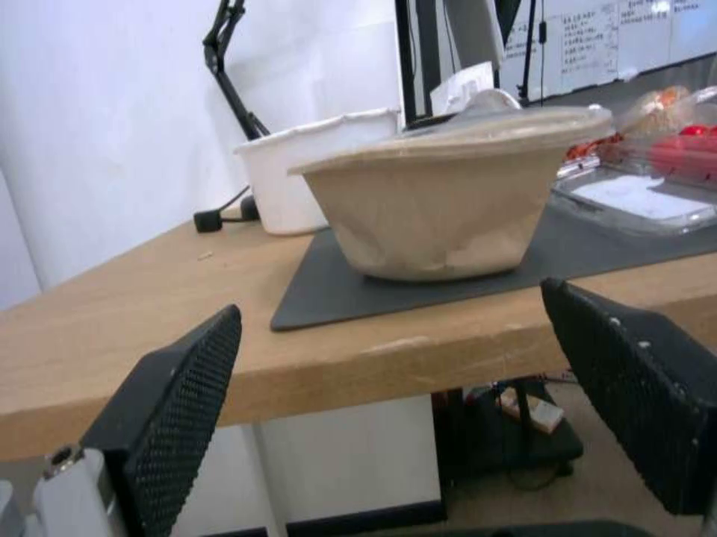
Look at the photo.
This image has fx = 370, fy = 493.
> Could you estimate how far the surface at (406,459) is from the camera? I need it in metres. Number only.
0.958
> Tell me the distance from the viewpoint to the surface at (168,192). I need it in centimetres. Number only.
82.3
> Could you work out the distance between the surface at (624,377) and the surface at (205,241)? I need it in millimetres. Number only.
538
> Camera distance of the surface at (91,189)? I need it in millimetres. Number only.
821
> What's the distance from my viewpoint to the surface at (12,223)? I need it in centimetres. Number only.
74.7
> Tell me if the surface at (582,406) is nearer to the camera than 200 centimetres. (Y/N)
Y
